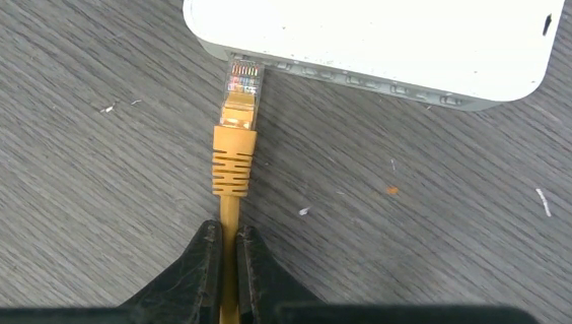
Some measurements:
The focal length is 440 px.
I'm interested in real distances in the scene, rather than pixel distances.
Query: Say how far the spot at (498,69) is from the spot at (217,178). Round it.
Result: The estimated distance from the spot at (217,178) to the spot at (498,69) is 3 inches.
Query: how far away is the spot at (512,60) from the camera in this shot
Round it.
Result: Measured from the camera, the spot at (512,60) is 5 inches away.
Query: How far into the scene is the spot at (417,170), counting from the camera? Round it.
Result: The spot at (417,170) lies at roughly 6 inches from the camera.
